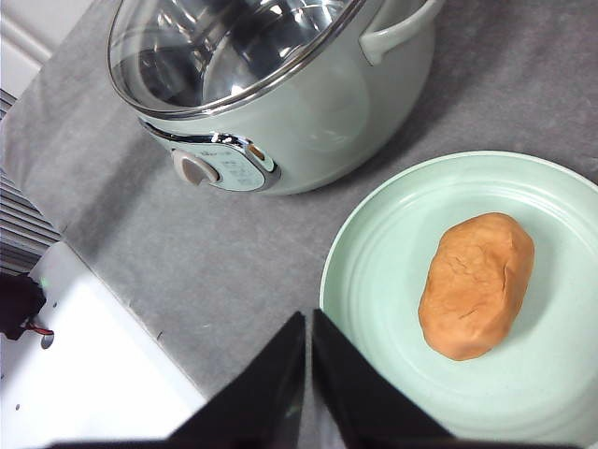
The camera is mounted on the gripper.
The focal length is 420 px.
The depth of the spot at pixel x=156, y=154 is 49 centimetres.
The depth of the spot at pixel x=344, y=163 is 32 centimetres.
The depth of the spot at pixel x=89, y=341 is 42 centimetres.
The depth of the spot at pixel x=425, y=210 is 32 centimetres.
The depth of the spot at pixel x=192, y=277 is 40 centimetres.
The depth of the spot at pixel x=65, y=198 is 53 centimetres.
